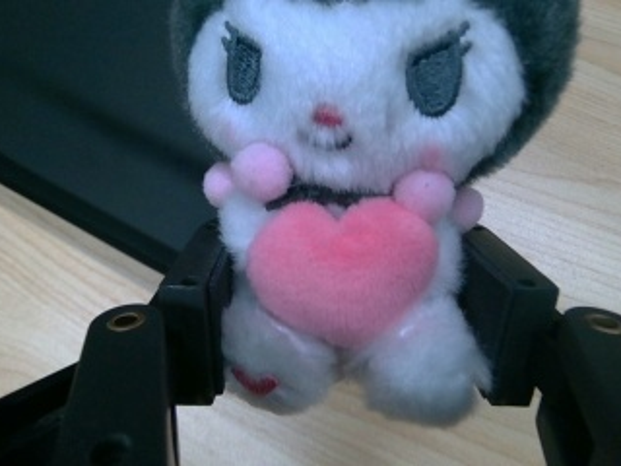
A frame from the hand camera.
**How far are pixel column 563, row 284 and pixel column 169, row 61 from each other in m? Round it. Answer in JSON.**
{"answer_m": 0.23}

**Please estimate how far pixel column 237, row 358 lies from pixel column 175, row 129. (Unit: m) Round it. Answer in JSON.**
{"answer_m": 0.18}

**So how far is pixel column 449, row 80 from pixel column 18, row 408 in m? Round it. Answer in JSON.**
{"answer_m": 0.08}

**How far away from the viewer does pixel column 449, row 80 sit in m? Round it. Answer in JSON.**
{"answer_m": 0.07}

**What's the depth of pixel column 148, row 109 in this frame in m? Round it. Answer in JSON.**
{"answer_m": 0.23}

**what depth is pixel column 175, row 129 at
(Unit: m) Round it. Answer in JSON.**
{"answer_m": 0.22}

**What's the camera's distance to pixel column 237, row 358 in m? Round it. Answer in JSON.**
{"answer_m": 0.08}

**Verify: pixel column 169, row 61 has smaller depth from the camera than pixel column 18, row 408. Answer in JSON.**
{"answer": false}

